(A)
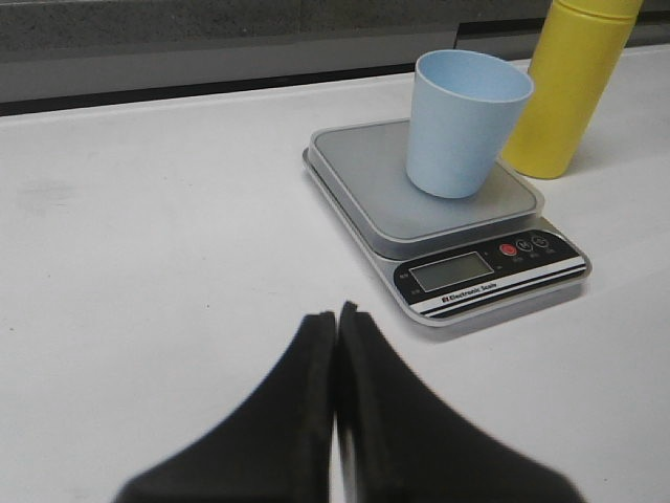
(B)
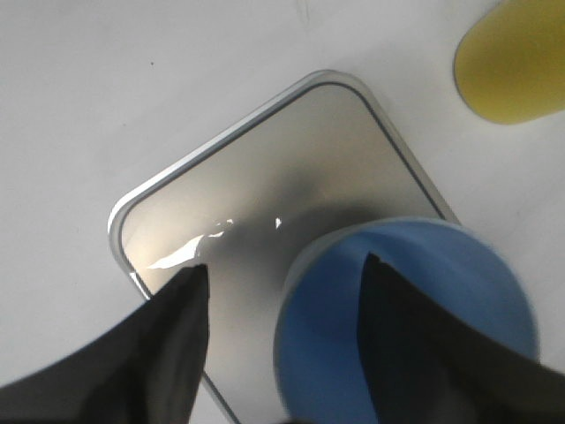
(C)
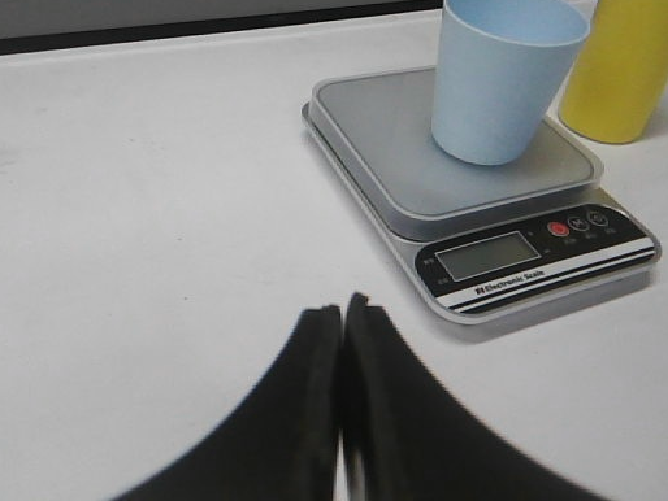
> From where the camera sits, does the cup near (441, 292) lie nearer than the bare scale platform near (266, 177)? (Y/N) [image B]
Y
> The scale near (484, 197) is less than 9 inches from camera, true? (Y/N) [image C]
N
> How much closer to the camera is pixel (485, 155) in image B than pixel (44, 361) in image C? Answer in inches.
2.0 inches
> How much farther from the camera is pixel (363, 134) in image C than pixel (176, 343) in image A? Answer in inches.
3.2 inches
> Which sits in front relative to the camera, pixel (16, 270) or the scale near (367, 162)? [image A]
Pixel (16, 270)
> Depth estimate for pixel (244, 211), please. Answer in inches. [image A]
15.7 inches
